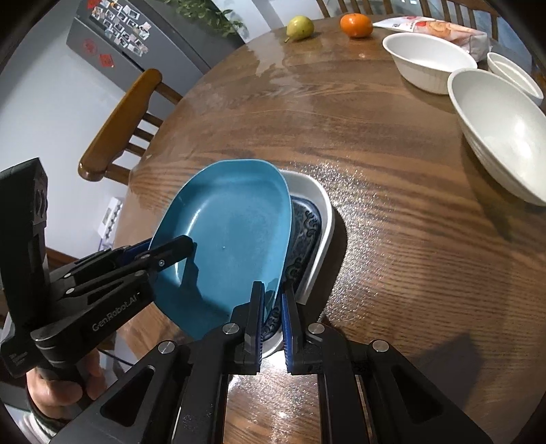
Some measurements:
1. Does the gap between the lens and the spot at pixel (357,214) exceed 33 cm?
no
2. Does the gap between the lens and the spot at pixel (182,178) exceed 52 cm?
no
3. Does the gap between the lens and the spot at pixel (401,115) exceed 30 cm?
no
4. Does the gap between the lens and the spot at pixel (262,75) exceed 60 cm?
no
5. Does the gap between the lens and the spot at pixel (272,70) exceed 70 cm?
no
